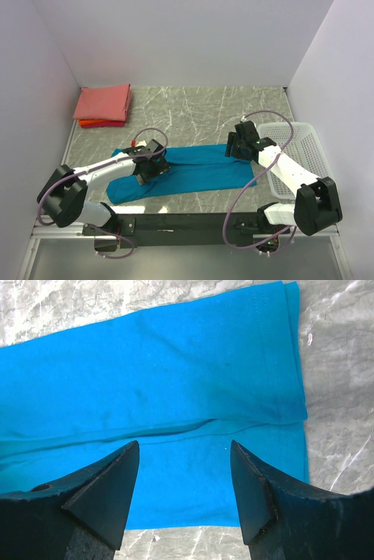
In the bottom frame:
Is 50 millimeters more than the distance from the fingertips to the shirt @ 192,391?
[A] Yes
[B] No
B
